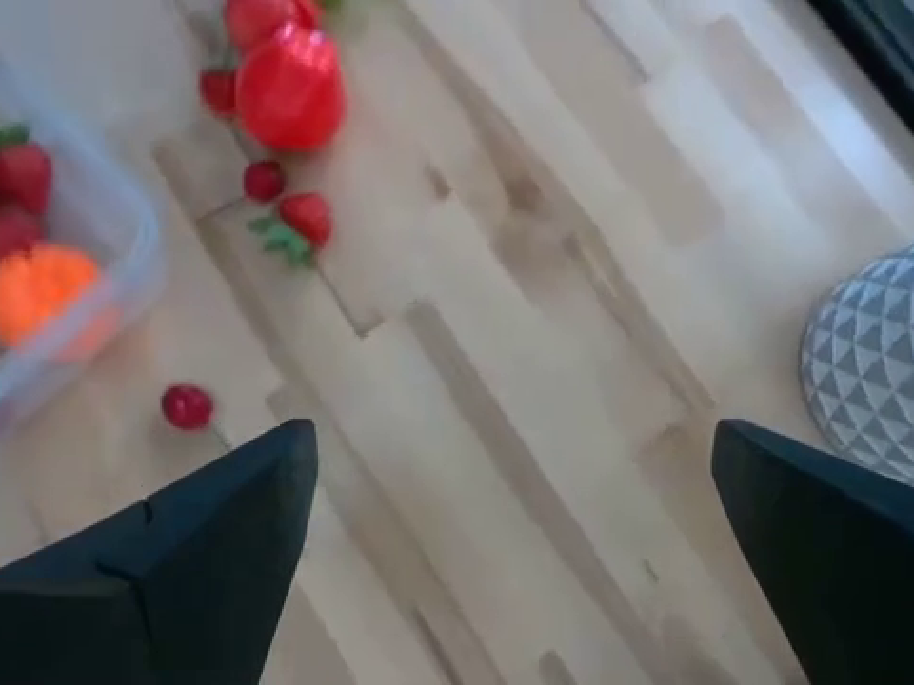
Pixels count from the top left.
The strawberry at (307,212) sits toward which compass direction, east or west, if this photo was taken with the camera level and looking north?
west

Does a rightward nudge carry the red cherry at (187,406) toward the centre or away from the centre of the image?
toward the centre

